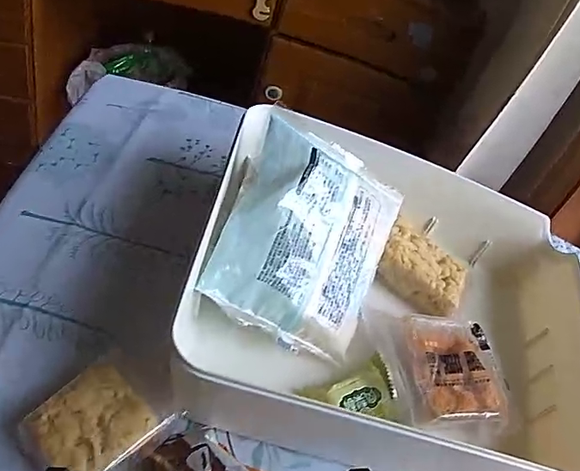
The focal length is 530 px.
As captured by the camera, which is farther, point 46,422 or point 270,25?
point 270,25

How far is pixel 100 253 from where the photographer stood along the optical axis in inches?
15.61

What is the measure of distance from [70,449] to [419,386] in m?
0.234

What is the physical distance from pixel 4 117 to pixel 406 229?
1108 millimetres

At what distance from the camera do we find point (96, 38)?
1307 mm

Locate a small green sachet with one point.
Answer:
[355, 395]

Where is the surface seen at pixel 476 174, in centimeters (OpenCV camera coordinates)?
(30.7, -11.0, 83.7)

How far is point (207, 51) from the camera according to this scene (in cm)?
138.8

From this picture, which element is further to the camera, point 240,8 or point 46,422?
point 240,8

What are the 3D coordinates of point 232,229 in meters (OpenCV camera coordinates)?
(-0.038, -0.004, 0.351)

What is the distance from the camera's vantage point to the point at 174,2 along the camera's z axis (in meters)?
0.926

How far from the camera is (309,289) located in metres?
0.362

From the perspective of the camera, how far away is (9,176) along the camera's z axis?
1.276 meters

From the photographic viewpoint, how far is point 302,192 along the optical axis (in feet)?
1.218

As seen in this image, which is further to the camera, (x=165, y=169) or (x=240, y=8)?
(x=240, y=8)

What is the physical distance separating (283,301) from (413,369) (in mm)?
104

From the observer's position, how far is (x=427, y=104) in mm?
1002

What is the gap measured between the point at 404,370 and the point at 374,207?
0.414 feet
